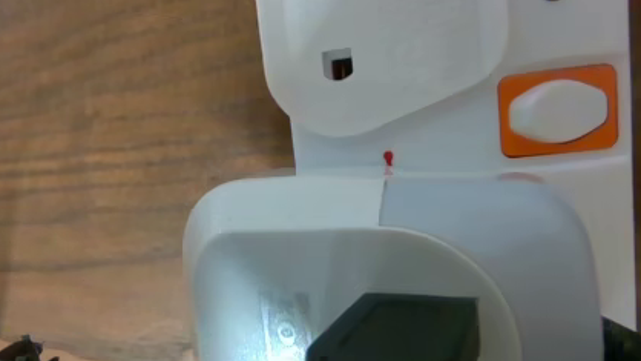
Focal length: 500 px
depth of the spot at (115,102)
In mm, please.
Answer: approx. 153 millimetres
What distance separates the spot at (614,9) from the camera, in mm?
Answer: approx. 93 millimetres
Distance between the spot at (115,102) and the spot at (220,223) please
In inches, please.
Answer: approx. 3.6 inches
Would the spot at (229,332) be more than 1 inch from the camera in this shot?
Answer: yes
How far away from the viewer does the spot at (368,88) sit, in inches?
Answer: approx. 3.9 inches
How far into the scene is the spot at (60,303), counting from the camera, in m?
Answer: approx. 0.173 metres
